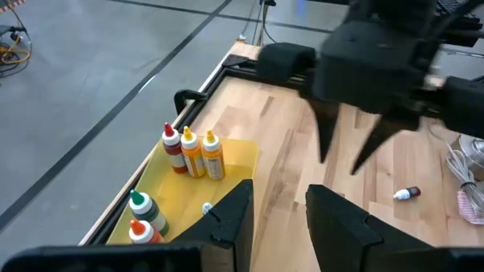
Tracing a straight line with your finger from the green cap near (138,199) toward the small bottle near (211,149), do you move left or right?

right

Were the small bottle near (211,149) dragged directly away from the gripper, would it drift right or left in this view?

left

Taking the top-left corner as the origin, which would have the minimum y pixel coordinate, the green cap near (138,199) or the red cap near (168,129)?

the red cap

If you rotated this photo by 180 degrees, would the green cap near (138,199) be the lower of the two, compared with the red cap near (168,129)?

no

